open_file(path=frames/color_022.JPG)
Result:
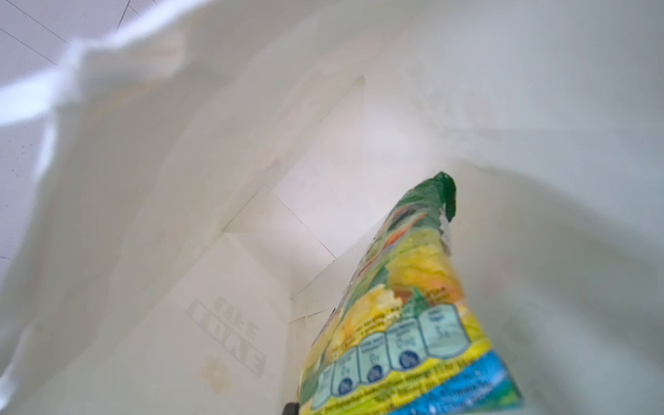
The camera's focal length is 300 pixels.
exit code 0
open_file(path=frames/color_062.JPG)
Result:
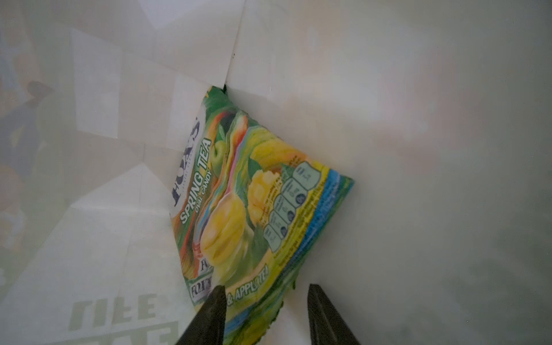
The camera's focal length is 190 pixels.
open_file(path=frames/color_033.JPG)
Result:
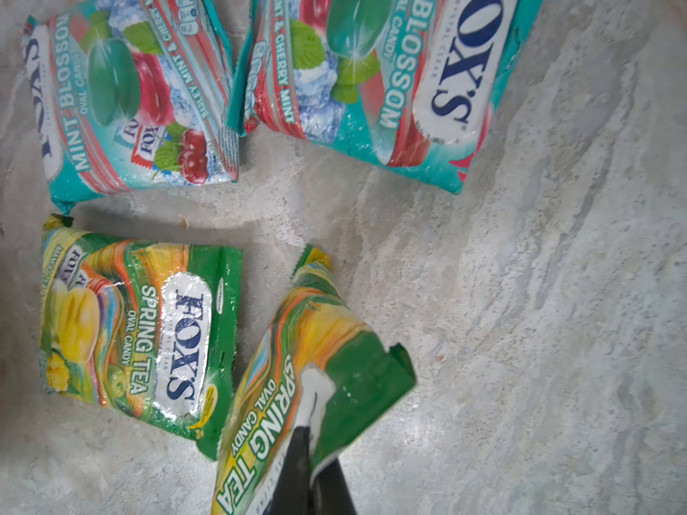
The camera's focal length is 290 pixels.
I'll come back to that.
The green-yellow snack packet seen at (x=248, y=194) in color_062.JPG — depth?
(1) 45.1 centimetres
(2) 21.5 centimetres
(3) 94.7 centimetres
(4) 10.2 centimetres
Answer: 4
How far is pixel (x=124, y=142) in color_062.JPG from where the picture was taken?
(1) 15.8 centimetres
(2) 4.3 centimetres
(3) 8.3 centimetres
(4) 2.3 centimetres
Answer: 1
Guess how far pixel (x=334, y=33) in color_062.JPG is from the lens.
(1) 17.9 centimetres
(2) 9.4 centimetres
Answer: 2
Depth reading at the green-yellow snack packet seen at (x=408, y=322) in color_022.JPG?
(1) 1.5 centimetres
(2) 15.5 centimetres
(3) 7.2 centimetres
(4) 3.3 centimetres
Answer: 3
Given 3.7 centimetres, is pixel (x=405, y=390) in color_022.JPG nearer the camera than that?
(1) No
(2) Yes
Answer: 1
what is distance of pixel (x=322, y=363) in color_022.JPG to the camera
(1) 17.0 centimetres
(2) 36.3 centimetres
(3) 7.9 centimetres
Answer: 3
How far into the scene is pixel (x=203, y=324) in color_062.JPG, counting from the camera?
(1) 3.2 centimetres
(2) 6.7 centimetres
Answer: 2
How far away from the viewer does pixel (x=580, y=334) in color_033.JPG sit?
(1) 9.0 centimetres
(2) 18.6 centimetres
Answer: 2
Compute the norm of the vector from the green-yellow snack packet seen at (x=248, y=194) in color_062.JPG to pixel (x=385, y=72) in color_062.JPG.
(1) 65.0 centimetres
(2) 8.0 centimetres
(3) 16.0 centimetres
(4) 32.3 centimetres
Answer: 2
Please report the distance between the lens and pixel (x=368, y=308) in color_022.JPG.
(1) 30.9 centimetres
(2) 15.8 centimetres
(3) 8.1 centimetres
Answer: 3
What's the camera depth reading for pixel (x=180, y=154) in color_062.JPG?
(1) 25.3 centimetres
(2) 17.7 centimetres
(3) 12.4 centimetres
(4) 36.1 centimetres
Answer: 2
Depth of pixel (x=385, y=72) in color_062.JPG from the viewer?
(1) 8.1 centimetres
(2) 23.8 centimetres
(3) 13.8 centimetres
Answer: 1
